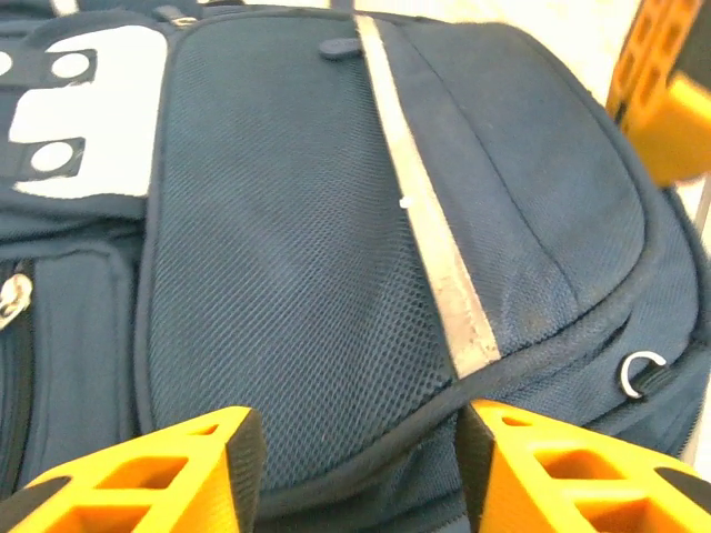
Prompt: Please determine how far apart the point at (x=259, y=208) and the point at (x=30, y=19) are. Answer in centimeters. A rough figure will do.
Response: Roughly 20 centimeters in a straight line.

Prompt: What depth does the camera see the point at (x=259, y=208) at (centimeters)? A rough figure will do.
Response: That's 16 centimeters.

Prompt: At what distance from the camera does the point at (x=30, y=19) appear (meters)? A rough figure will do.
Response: 0.23 meters.

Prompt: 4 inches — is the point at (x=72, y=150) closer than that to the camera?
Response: No

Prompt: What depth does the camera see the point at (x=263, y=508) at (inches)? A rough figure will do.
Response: Looks like 4 inches.

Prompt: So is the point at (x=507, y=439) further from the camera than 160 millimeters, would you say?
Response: No

